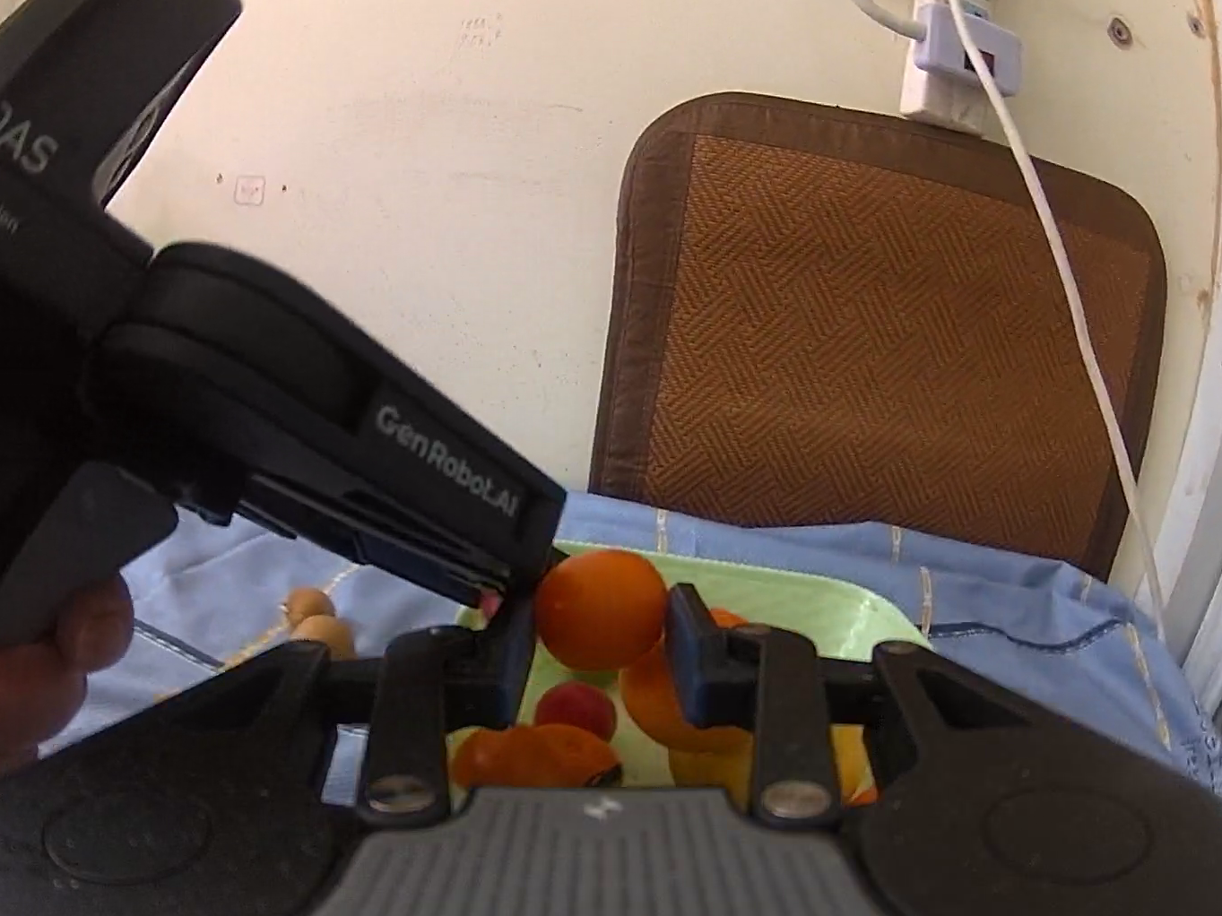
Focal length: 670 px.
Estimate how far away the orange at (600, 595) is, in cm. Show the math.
True size ≈ 2.5 cm
Opposite edges: (600, 550), (600, 669)
Size in the image = 669 - 550 = 119 px
Distance from the camera = focal length · true size / size in the image = 670 · 2.5 / 119 = 14.1 cm
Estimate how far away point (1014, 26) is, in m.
0.326
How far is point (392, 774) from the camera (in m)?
0.060
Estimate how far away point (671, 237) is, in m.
0.389
